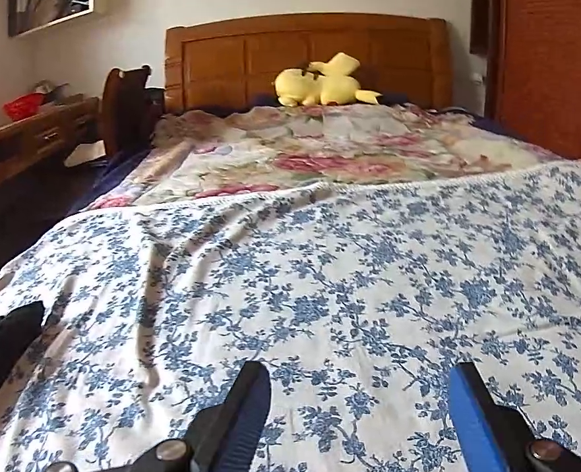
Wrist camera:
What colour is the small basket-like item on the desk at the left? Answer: Red
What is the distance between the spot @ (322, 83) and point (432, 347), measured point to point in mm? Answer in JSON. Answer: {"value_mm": 1580}
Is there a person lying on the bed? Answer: No, nobody is lying on the bed.
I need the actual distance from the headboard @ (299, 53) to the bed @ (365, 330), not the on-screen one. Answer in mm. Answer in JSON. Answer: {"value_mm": 1745}
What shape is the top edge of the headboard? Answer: The top edge of the headboard is a gentle, wide arch.
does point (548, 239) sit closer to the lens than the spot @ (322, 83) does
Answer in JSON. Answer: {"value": true}
